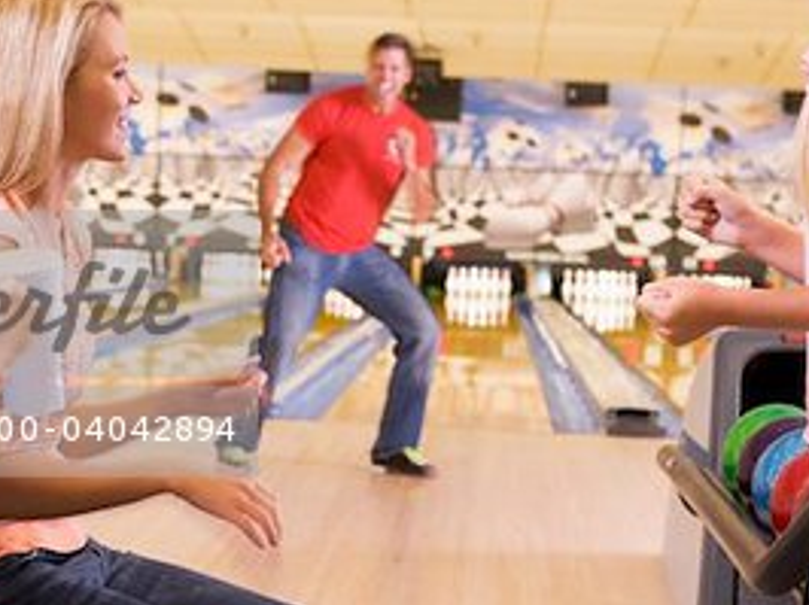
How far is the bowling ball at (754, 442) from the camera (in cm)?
253.1
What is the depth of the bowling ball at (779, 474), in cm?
222.7
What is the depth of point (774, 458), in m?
2.41
